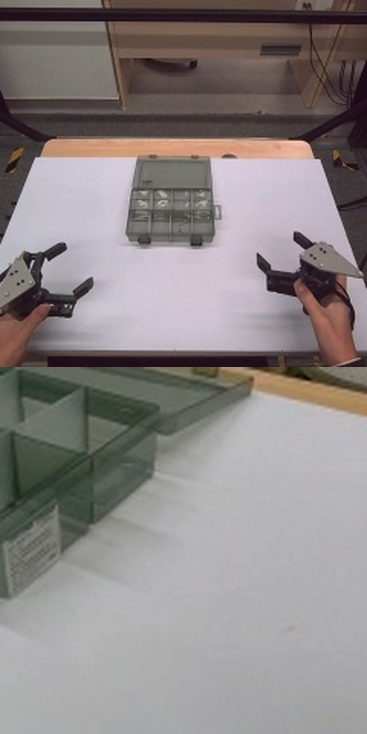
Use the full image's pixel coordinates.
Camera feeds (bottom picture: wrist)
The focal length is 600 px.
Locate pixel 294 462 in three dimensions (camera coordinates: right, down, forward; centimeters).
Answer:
(6.5, -5.3, 35.7)

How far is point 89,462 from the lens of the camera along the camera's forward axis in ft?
0.863

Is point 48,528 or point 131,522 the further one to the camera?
point 131,522

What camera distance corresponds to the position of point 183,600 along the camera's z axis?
0.253m

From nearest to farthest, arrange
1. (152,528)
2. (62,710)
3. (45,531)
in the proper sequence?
1. (62,710)
2. (45,531)
3. (152,528)

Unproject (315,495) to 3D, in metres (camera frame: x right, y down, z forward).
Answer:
(0.071, -0.030, 0.329)

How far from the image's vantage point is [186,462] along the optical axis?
0.351m

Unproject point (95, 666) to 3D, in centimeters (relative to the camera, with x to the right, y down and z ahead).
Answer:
(-3.3, 4.2, 22.1)

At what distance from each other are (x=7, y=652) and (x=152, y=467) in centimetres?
14.2

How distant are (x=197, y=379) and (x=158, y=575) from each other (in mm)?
218

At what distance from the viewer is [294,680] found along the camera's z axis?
0.222 m

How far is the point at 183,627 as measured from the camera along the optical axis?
240 mm

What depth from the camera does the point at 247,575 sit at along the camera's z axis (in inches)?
10.62

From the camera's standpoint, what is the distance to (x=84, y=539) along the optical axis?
284mm

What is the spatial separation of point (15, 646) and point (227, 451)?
0.628ft

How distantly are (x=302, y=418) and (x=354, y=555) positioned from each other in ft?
0.496

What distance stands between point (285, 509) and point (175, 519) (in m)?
0.059

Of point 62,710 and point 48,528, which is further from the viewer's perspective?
point 48,528

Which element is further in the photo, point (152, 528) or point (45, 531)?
point (152, 528)

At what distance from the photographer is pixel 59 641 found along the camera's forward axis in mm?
229

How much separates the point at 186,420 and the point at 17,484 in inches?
4.07

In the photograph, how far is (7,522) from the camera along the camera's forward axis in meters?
0.223

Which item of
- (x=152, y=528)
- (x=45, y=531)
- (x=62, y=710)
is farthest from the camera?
(x=152, y=528)
